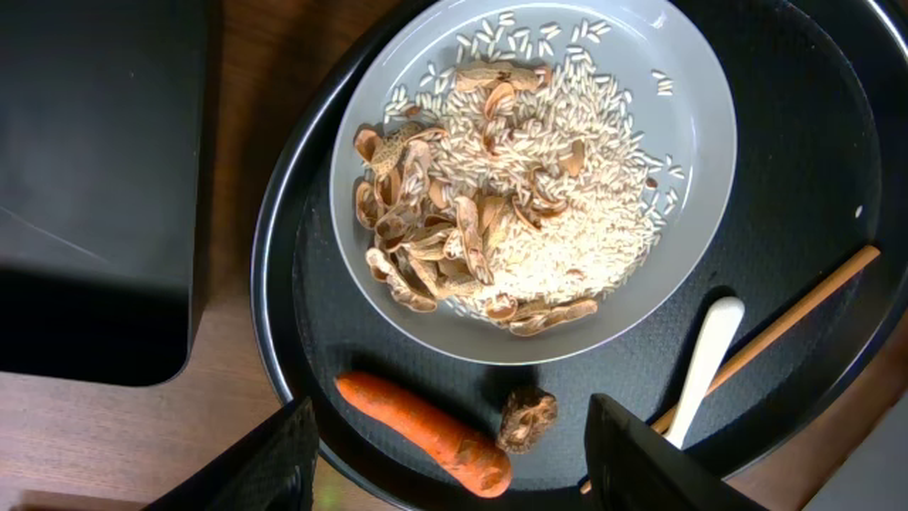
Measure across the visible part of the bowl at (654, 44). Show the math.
Physical span ≈ 18.5 cm
Edges: (329, 182), (731, 182)
Apparent span = 731 - 329 = 402 px
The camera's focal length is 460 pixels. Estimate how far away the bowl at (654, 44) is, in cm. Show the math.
Distance from the camera = focal length × physical span / apparent span = 460 × 18.5 / 402 = 21.2 cm
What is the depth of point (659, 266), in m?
0.245
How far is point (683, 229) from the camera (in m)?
0.237
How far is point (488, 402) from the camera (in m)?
0.290
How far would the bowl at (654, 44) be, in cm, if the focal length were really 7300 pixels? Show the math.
Distance from the camera = focal length × physical span / apparent span = 7300 × 18.5 / 402 = 335.9 cm
